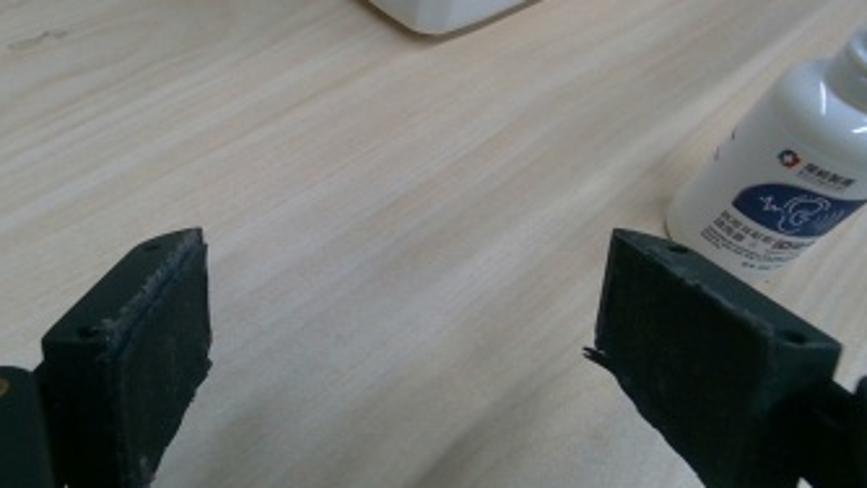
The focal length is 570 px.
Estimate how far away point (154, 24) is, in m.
0.193
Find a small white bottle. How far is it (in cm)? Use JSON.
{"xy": [811, 154], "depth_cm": 11.5}
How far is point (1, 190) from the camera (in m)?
0.149
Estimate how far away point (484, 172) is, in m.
0.168
